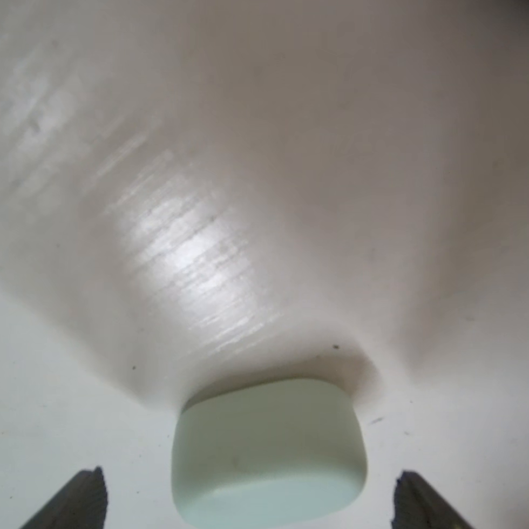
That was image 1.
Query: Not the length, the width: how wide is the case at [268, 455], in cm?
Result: 5.6 cm
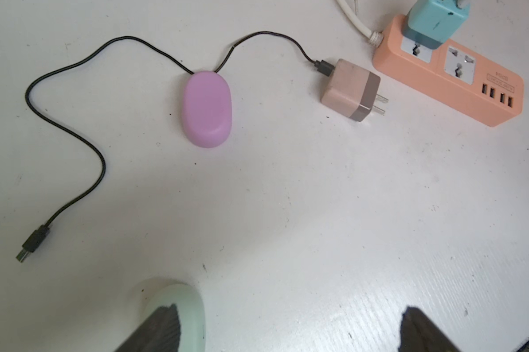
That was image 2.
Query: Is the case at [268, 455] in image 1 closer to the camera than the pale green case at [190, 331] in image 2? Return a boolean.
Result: True
